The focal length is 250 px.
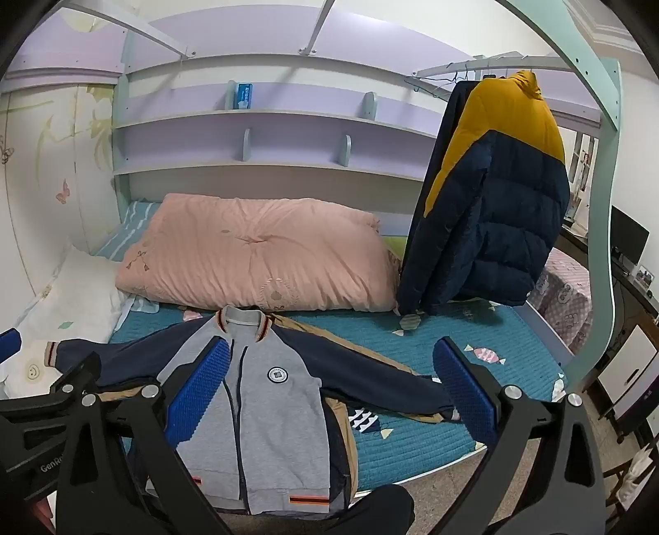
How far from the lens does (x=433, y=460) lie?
439 millimetres

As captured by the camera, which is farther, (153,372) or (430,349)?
(430,349)

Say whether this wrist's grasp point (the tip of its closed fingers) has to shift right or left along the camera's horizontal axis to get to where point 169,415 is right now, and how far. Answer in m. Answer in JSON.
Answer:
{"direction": "left", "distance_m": 0.051}

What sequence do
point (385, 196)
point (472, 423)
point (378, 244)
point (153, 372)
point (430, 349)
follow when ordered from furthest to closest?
point (385, 196) > point (378, 244) > point (430, 349) > point (153, 372) > point (472, 423)

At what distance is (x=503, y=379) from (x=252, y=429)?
762mm

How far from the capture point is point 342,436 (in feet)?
1.570

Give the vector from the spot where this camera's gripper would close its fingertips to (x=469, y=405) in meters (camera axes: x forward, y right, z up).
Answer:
(-0.055, 0.051, -0.013)

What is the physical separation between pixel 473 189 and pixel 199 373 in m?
0.597

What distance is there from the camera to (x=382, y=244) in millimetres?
890

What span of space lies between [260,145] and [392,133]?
0.657m

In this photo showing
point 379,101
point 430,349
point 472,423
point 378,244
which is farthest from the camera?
point 379,101

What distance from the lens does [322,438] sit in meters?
0.454

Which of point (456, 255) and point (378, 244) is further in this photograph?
point (378, 244)

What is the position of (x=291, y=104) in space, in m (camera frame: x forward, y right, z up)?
(1.009, -0.176, 0.788)

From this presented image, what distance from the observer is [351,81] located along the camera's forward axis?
39.21 inches

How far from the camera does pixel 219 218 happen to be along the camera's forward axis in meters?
0.855

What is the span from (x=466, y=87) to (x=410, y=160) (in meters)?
0.711

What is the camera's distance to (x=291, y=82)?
37.54 inches

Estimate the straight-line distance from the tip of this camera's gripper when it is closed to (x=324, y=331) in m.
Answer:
0.640

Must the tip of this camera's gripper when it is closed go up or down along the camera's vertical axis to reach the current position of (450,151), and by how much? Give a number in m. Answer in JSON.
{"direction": "up", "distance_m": 0.330}

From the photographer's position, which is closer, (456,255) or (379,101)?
(456,255)

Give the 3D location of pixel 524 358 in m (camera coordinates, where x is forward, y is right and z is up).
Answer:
(0.713, 0.742, -0.329)

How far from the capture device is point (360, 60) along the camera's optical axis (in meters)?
0.909

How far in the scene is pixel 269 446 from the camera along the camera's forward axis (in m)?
0.422

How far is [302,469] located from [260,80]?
55.90 inches

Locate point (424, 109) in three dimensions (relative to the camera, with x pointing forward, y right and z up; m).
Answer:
(1.107, 0.514, 0.876)

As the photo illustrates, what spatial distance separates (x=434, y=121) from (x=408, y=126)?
17.6 cm
